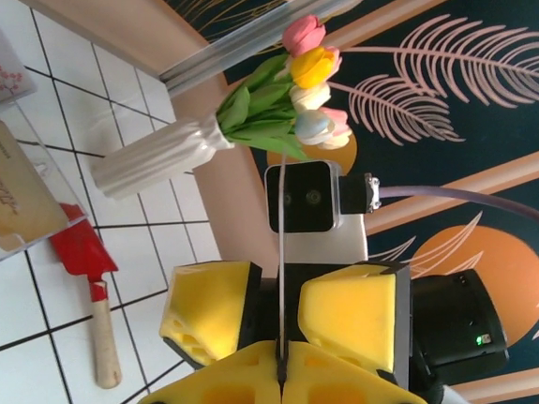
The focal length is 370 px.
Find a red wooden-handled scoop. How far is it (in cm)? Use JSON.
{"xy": [79, 247], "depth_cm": 38.1}
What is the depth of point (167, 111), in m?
0.726
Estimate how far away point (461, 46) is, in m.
0.650
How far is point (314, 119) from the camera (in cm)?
36.7
